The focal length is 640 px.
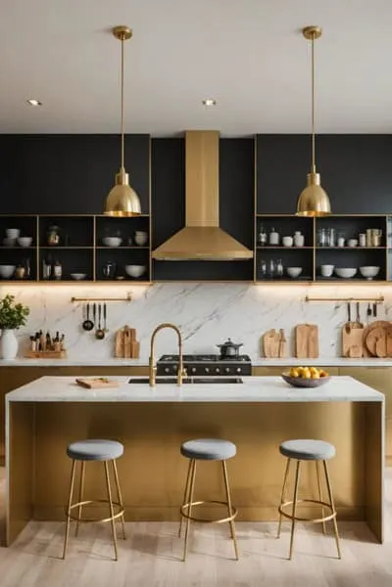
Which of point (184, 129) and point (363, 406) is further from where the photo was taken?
point (184, 129)

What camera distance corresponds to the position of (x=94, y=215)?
19.1 ft

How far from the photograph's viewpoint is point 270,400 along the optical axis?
3613 millimetres

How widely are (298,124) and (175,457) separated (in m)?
3.08

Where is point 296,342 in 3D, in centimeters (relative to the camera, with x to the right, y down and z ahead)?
(94, 47, 606)

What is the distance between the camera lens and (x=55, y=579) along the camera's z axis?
10.6ft

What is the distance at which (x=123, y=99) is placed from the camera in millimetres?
4840

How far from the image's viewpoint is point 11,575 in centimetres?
327

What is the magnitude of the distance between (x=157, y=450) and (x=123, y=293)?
2.38 m

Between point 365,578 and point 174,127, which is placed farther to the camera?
point 174,127

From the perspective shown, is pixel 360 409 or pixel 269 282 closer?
pixel 360 409

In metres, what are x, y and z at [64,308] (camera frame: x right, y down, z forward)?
(-1.25, 0.14, 6.13)

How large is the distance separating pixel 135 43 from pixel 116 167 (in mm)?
2162

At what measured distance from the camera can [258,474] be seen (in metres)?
4.03

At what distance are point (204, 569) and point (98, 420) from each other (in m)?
1.13

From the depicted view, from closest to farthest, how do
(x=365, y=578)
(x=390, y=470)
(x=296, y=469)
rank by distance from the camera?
(x=365, y=578) < (x=296, y=469) < (x=390, y=470)

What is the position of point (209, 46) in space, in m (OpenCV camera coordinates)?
(0.08, -1.47, 3.82)

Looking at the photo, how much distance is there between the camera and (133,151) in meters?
5.88

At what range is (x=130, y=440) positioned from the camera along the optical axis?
401 centimetres

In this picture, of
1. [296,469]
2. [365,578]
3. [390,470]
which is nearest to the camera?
[365,578]

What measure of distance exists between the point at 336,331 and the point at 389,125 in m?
1.92

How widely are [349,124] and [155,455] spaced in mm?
3284

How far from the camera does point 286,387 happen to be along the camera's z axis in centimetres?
393
